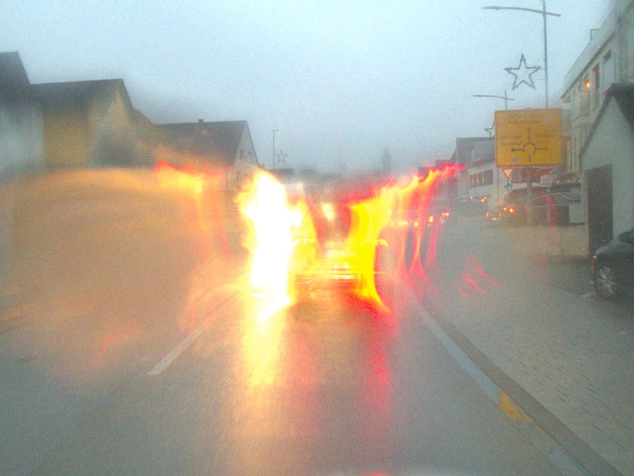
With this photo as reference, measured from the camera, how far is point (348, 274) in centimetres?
1302

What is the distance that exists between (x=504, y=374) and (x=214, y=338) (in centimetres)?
374

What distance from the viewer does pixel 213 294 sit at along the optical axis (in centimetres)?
1621

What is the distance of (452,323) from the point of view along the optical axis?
11.7 metres

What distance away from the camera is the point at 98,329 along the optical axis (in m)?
11.3

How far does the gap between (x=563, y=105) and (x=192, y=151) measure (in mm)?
43305

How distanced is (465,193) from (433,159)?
4.18ft

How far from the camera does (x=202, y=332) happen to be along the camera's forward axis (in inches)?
424

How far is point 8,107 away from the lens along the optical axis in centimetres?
5619

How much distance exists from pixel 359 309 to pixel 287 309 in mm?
1156

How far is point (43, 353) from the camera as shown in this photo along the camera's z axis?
9.41 m

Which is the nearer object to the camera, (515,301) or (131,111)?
(515,301)

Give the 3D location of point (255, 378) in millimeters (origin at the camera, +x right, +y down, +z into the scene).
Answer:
(-581, 1269, 7869)

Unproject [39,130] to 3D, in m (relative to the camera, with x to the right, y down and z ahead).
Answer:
(-20.55, -7.59, 60.53)

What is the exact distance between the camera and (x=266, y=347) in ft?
31.8

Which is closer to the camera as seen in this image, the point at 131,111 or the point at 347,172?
the point at 347,172

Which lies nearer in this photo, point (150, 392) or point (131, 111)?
point (150, 392)

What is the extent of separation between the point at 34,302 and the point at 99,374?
6.66 m

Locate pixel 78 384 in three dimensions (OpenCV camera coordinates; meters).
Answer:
(-2.22, 1.30, 7.68)

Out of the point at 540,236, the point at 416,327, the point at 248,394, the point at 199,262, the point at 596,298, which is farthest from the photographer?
the point at 199,262

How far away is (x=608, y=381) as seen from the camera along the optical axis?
7.40m

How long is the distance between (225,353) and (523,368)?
3.24 metres

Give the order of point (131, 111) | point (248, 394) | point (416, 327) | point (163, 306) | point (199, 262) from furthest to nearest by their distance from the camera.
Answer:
point (131, 111), point (199, 262), point (163, 306), point (416, 327), point (248, 394)
